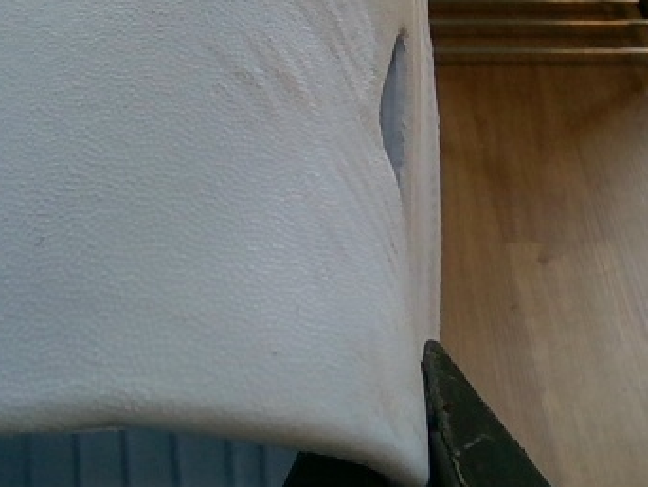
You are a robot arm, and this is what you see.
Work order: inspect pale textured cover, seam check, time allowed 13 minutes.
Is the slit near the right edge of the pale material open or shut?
Open
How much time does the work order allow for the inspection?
13 minutes
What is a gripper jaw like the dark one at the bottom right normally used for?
Gripping and holding objects
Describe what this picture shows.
A close view of a pale, textured, leather-like item with a slit near its right edge, next to a dark gripper finger, with a wood-look surface and metal bars behind it.
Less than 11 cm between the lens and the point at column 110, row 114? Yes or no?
yes
